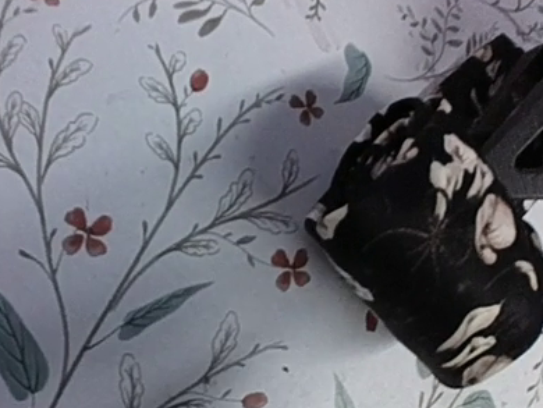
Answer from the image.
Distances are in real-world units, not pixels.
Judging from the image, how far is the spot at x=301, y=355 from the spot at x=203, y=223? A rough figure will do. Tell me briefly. Straight line: 0.05 metres.
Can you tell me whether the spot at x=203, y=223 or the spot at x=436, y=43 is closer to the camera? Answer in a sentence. The spot at x=203, y=223 is closer.
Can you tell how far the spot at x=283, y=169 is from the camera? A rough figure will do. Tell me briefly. 0.15 metres.
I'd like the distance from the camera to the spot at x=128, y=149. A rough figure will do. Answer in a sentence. It's roughly 0.13 metres from the lens.
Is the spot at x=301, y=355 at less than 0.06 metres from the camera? no
